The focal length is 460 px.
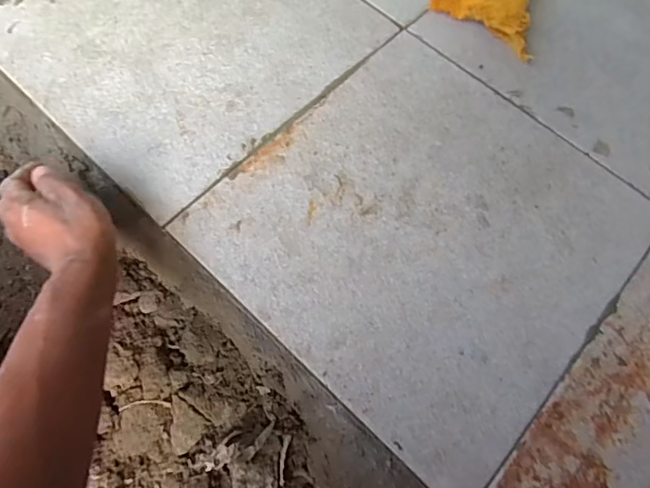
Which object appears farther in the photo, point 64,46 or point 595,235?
point 64,46

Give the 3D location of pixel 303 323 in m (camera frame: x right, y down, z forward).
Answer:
(-0.020, 0.078, 0.455)

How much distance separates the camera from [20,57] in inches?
23.33

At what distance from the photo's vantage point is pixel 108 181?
1.739ft

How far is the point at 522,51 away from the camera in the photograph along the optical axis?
1.815ft

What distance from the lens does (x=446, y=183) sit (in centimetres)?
50.7

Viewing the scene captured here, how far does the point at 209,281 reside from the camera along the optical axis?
0.481m

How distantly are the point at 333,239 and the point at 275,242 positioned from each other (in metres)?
0.062

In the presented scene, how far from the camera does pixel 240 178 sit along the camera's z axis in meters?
0.516

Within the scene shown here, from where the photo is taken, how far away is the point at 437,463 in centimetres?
40.5

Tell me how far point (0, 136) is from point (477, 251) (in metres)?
0.622

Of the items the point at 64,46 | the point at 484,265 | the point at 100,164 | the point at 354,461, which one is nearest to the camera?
the point at 354,461

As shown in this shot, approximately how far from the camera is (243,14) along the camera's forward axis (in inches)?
23.97

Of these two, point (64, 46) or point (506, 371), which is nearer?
point (506, 371)

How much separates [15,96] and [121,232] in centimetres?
22.5

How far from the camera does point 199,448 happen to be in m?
0.486

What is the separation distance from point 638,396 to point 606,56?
43.0 cm

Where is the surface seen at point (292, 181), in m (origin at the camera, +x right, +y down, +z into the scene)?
(-0.035, -0.071, 0.513)

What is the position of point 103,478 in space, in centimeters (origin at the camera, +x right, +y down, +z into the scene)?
(-22.1, 23.5, 48.3)

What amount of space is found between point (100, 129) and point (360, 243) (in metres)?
0.331

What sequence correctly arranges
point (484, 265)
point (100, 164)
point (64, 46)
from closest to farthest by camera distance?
point (484, 265)
point (100, 164)
point (64, 46)

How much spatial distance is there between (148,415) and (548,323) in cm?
42.5

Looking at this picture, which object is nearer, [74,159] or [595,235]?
[595,235]
